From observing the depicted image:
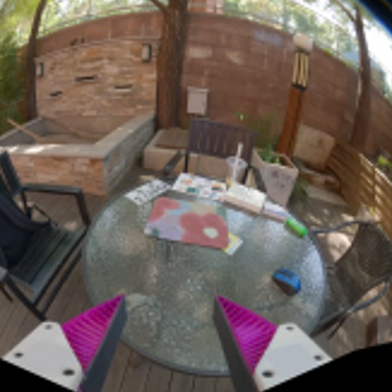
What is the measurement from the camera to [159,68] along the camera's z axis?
2.756m

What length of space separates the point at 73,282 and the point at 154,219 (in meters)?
0.919

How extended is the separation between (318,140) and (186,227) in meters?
3.601

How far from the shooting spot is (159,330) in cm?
36.7

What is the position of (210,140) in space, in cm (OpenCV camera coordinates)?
(11.1, -40.3, 149.5)

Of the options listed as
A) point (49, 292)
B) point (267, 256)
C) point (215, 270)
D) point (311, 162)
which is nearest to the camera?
point (215, 270)

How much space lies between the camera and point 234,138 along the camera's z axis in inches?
57.74

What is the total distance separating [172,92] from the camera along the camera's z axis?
3.017 metres

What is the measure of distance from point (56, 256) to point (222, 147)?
1272 millimetres

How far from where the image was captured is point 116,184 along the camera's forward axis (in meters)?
2.177

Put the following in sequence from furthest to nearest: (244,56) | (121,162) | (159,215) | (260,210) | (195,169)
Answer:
(244,56), (195,169), (121,162), (260,210), (159,215)

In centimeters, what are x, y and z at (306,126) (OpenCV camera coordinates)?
(204.8, -131.6, 330.4)

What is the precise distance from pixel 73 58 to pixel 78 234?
11.536 feet

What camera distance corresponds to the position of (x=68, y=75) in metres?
2.794

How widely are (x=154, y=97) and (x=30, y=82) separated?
103.41 inches

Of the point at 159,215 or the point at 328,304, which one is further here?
the point at 328,304

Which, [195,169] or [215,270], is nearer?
[215,270]

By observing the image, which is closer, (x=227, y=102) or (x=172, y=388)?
(x=172, y=388)

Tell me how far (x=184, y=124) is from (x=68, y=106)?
2187mm

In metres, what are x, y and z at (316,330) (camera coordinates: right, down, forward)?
(0.607, 0.603, 0.715)

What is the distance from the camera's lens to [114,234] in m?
0.582

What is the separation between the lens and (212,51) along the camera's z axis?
2.827m

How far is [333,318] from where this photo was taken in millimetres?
730
